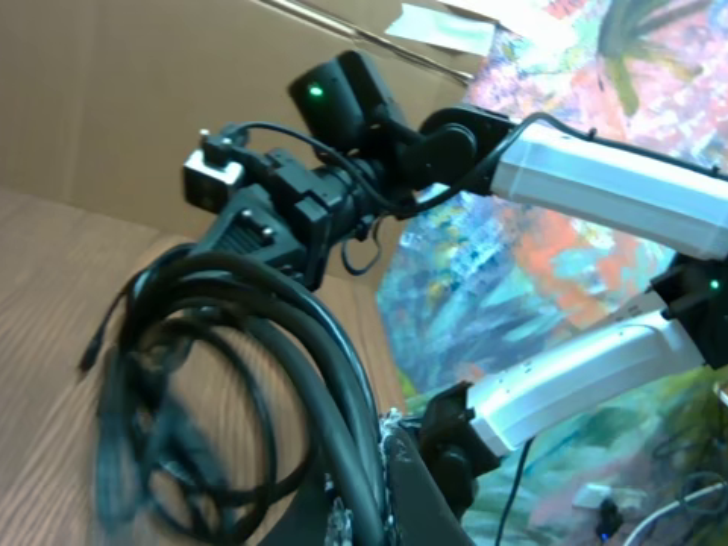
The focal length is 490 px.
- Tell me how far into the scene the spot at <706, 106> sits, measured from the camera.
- 94.0 cm
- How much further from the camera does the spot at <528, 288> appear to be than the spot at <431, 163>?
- 73.0 cm
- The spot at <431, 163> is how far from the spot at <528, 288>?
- 80.6 cm
